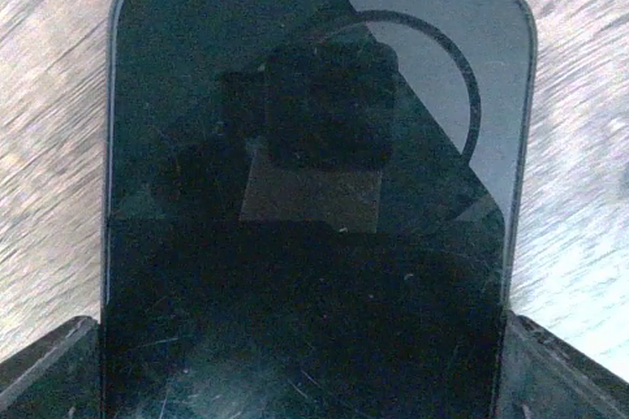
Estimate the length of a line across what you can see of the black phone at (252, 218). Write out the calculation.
Real span ~ 7.0 cm
Edge pixels: (105, 215), (515, 226)
Apparent span = sqrt((515 - 105)**2 + (226 - 215)**2) = 410 px
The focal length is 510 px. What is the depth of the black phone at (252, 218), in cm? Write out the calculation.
Depth = focal length * real span / apparent span = 510 * 7.0 / 410 = 8.7 cm
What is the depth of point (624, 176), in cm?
9.0
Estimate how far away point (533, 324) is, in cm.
8.6
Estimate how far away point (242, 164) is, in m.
0.086
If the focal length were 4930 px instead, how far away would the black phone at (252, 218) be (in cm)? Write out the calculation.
Depth = focal length * real span / apparent span = 4930 * 7.0 / 410 = 84.2 cm
